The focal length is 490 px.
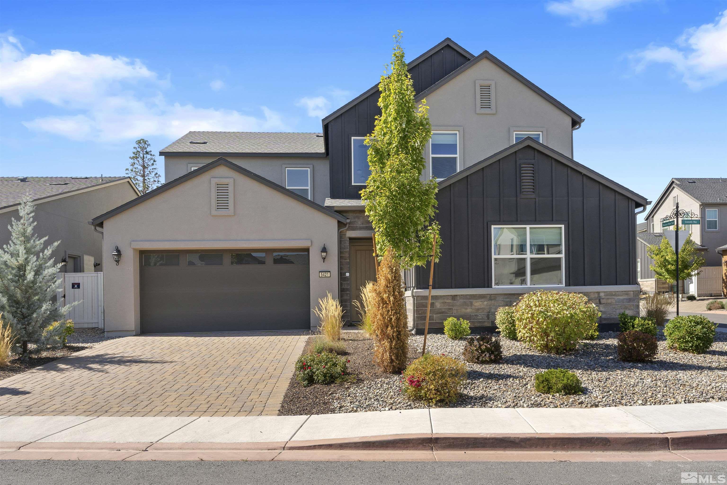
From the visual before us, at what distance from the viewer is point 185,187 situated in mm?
14133

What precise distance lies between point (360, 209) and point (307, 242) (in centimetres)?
206

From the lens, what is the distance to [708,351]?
10.3 meters

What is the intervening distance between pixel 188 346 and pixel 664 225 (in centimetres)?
1383

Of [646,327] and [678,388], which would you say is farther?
[646,327]

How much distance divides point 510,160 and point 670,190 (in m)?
29.8

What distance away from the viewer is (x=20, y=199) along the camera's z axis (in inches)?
600

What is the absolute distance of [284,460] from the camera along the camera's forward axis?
5.34 meters

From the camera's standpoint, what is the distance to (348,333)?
13.1 m

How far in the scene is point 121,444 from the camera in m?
5.82

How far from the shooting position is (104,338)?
13.5 metres

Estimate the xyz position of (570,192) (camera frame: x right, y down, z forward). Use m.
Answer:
(5.46, -1.32, 12.88)

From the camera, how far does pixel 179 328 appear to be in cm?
1448

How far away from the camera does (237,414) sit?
271 inches

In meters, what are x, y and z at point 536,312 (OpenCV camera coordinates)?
(3.54, 1.44, 9.99)

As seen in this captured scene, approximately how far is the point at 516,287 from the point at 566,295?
91.2 inches

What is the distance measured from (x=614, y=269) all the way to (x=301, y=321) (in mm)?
8813

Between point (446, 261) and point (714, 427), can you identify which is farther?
point (446, 261)

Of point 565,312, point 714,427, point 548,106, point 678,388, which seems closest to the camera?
point 714,427

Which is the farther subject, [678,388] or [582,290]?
[582,290]

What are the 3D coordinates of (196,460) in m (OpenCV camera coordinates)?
(-1.84, 2.39, 5.39)

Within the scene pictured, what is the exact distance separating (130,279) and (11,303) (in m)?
3.32

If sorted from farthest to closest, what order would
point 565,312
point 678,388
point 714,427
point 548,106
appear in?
point 548,106 > point 565,312 > point 678,388 > point 714,427
